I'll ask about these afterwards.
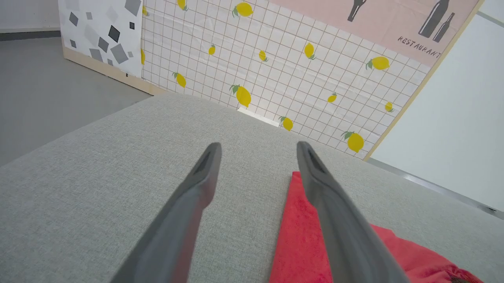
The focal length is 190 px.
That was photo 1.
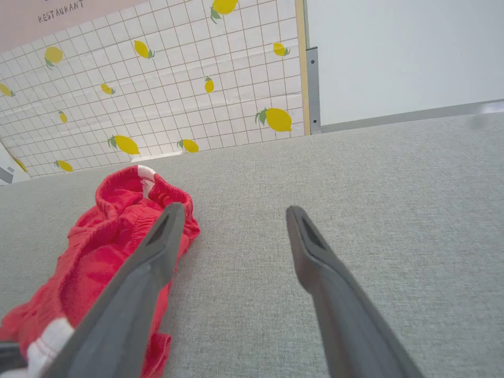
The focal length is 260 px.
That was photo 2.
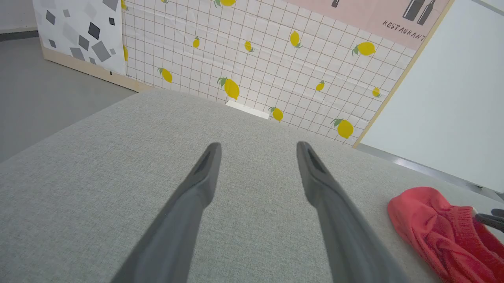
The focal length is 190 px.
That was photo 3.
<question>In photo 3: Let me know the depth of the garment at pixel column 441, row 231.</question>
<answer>Measured from the camera, the garment at pixel column 441, row 231 is 23 cm away.</answer>
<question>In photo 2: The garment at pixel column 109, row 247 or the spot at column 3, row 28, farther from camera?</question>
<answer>Of the garment at pixel column 109, row 247 and the spot at column 3, row 28, the more distant from the viewpoint is the spot at column 3, row 28.</answer>
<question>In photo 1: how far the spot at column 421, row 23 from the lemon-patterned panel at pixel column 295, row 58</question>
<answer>From the spot at column 421, row 23 to the lemon-patterned panel at pixel column 295, row 58 it is 47 cm.</answer>
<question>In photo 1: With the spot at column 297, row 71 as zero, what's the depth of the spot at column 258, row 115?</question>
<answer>The spot at column 258, row 115 sits deeper in the scene than the spot at column 297, row 71, by 13 cm.</answer>
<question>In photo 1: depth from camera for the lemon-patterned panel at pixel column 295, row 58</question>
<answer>The distance from the camera to the lemon-patterned panel at pixel column 295, row 58 comes out to 82 cm.</answer>
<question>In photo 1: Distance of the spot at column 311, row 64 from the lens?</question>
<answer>The spot at column 311, row 64 lies at roughly 82 cm from the camera.</answer>
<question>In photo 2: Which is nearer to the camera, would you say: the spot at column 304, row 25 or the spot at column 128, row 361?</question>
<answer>Between the spot at column 304, row 25 and the spot at column 128, row 361, the one that comes first in depth is the spot at column 128, row 361.</answer>
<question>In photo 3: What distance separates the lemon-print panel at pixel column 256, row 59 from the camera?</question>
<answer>In camera coordinates, the lemon-print panel at pixel column 256, row 59 has a depth of 85 cm.</answer>
